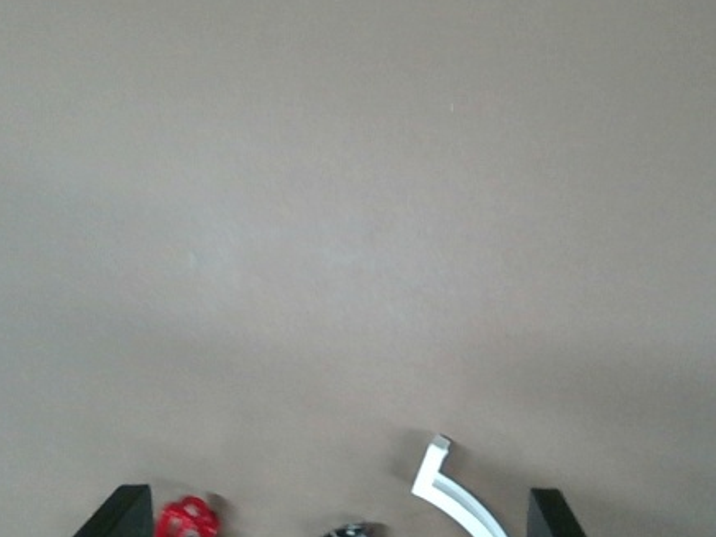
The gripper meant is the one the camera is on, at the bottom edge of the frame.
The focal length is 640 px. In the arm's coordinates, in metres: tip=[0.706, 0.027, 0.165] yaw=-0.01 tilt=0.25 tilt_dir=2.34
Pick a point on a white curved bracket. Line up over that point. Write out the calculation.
White curved bracket: at (437, 488)
Spot straight below the gripper: (420, 429)
Error right in the image ≈ 0.010 m
Error up in the image ≈ -0.025 m
Image right, in the arm's axes = (cos(yaw), sin(yaw)) = (cos(-0.01), sin(-0.01)) = (1.000, -0.010)
Image up, in the arm's axes = (-sin(yaw), cos(yaw)) = (0.010, 1.000)
Move = error right × image right + error up × image up = 0.010 × (1.000, -0.010) + (-0.025) × (0.010, 1.000) = (0.010, -0.025) m
New position = tip + move = (0.706, 0.027) + (0.010, -0.025) = (0.716, 0.002) m
Length of the move = √(0.010² + (-0.025)²) = 0.027 m
Already lined up (within 0.02 m)? 0.027 ≥ 0.02, so no
